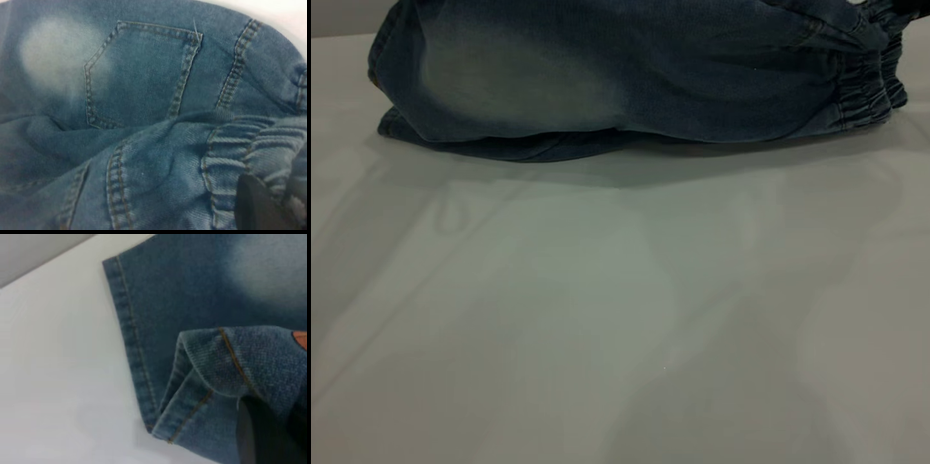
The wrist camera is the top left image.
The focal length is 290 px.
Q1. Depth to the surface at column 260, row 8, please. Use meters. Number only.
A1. 0.275

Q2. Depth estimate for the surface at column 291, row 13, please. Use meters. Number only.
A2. 0.260

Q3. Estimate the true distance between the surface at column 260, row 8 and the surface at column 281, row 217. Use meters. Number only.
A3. 0.235

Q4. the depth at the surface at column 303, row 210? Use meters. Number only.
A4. 0.096

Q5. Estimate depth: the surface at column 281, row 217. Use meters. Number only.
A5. 0.093

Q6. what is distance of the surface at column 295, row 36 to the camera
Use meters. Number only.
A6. 0.258

